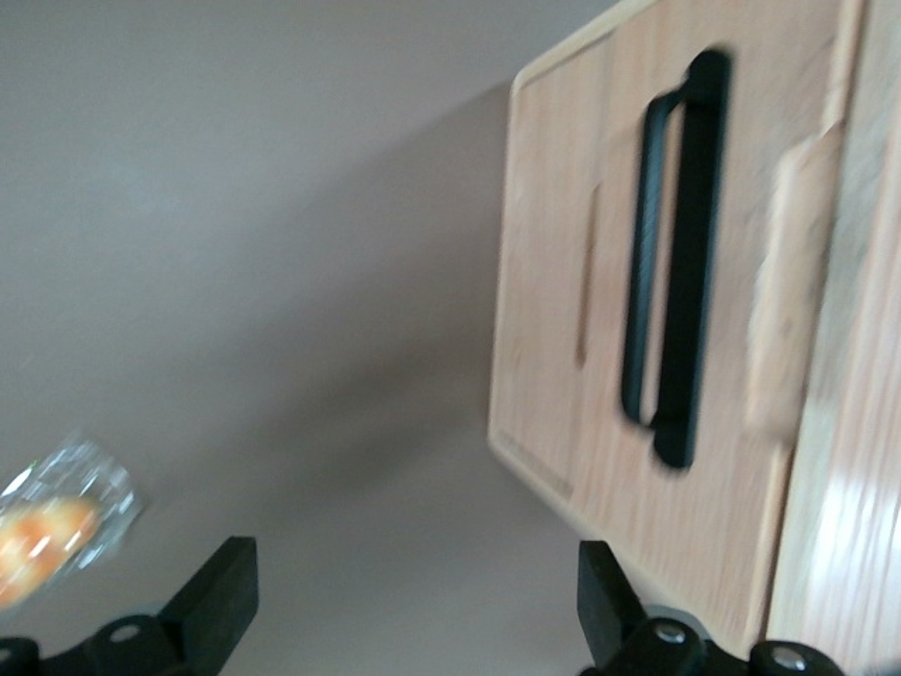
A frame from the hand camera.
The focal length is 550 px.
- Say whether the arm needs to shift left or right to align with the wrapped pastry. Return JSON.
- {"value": "left"}
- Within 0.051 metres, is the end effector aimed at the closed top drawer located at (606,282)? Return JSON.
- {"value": false}
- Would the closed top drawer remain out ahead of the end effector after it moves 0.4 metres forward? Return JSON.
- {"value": false}
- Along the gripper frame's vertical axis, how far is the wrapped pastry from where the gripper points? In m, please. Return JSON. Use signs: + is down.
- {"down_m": 0.118}
